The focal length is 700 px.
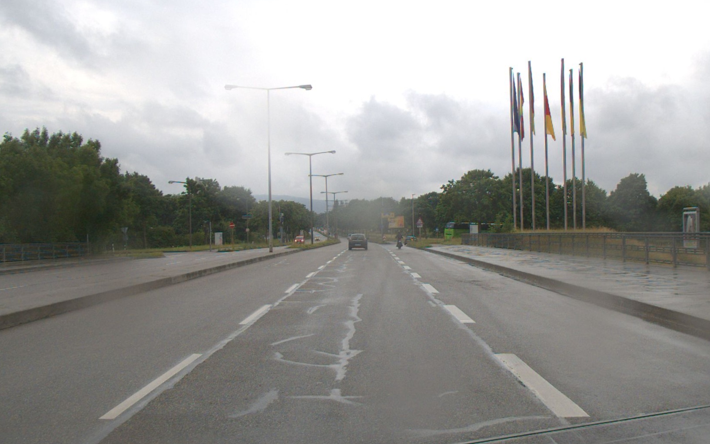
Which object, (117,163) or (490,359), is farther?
(117,163)

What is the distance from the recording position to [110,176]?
191 feet

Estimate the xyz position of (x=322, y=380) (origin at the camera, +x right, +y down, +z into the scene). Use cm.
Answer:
(-31, 146, 679)

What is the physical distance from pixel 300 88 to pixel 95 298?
107ft

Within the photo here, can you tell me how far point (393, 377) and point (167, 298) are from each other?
9.31m

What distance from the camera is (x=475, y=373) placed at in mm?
7263

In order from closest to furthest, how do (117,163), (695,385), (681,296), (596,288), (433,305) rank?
(695,385) → (681,296) → (433,305) → (596,288) → (117,163)

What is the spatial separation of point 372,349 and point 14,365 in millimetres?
3964

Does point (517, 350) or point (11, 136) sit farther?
point (11, 136)

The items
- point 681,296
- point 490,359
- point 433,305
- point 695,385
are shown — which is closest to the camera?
point 695,385

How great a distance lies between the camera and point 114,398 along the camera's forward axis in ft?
20.2

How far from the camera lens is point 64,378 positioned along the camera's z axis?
7.03 metres

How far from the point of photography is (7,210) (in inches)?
1814

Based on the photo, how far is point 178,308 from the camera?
43.0 feet

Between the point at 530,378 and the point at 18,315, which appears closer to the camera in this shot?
the point at 530,378

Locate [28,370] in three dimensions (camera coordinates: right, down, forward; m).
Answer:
(-3.35, 1.46, 7.34)

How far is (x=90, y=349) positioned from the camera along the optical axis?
8.57m

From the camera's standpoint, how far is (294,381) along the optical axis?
678 centimetres

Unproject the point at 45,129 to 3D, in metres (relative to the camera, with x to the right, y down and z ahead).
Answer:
(-25.27, -7.21, 58.21)

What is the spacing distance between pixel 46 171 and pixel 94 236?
37.5 ft

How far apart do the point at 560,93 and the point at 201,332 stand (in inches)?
2955

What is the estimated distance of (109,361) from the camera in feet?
26.2

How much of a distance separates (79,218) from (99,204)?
293 inches
